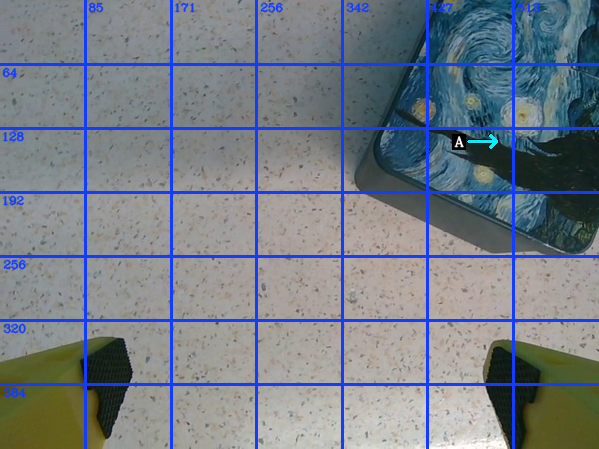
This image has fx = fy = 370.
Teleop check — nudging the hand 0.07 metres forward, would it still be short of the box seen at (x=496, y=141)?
yes

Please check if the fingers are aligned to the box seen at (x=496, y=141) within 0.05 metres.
no

